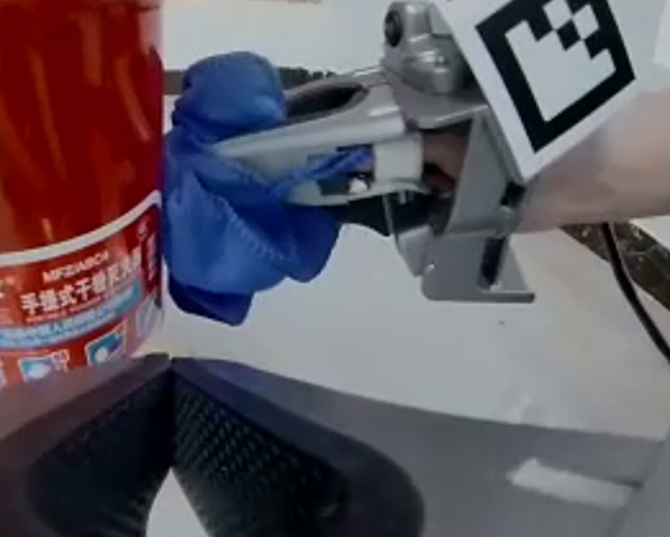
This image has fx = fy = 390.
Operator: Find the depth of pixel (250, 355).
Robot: 46.3 centimeters
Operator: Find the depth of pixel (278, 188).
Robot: 17.2 centimeters
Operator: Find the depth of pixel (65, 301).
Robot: 12.1 centimeters
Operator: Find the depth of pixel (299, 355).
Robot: 48.3 centimeters
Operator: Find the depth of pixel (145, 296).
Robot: 16.2 centimeters
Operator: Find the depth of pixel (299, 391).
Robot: 9.6 centimeters
